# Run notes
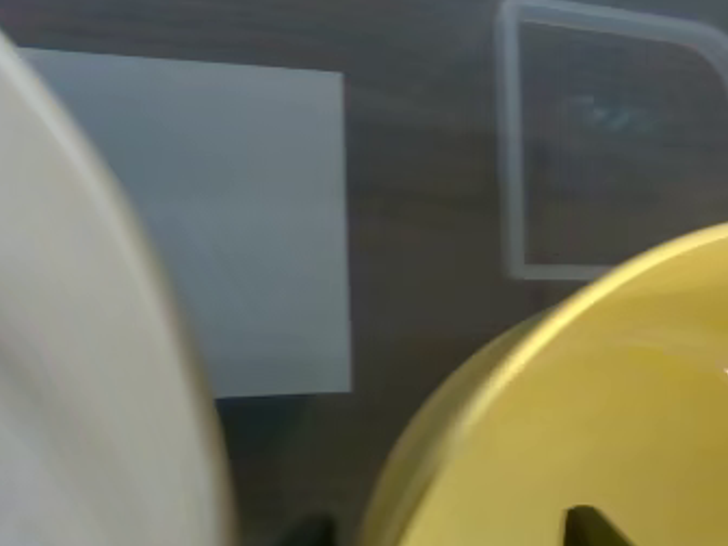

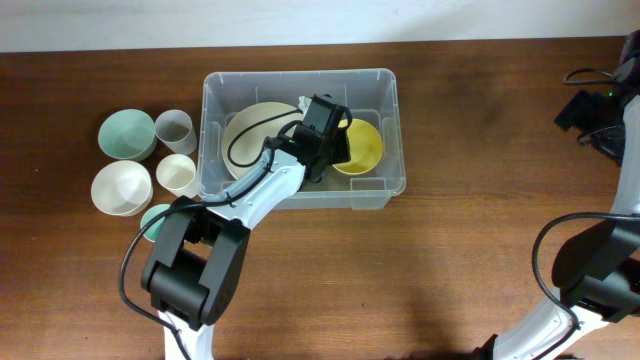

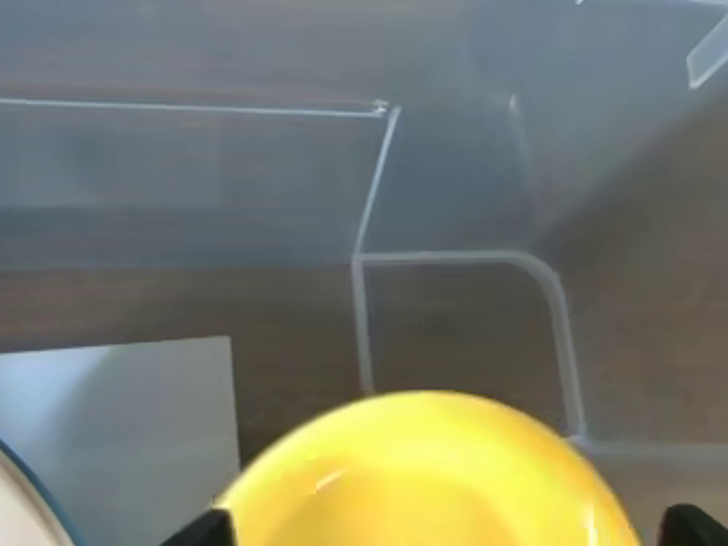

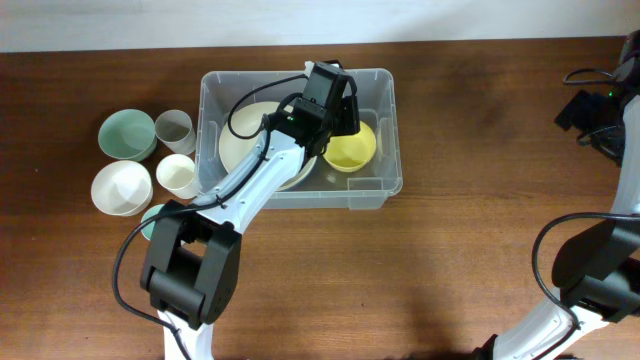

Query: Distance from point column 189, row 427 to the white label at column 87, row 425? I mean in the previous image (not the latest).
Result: 1.1 inches.
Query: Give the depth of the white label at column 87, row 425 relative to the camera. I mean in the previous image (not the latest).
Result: 8.2 inches.
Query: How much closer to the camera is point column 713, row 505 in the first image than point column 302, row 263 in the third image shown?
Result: 4.5 inches.
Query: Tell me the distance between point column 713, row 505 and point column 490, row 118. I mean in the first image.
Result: 3.9 inches.
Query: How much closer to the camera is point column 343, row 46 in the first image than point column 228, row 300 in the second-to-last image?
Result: 2.5 inches.
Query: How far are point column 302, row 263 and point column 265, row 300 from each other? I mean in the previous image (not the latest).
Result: 0.7 inches.
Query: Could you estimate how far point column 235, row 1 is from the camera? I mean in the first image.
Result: 6.3 inches.
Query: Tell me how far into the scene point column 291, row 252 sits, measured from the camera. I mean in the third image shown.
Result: 9.1 inches.
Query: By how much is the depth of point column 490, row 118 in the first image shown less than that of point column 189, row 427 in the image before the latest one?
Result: 1.8 inches.
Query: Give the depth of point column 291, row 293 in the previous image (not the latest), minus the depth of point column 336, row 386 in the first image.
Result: 3.1 inches.
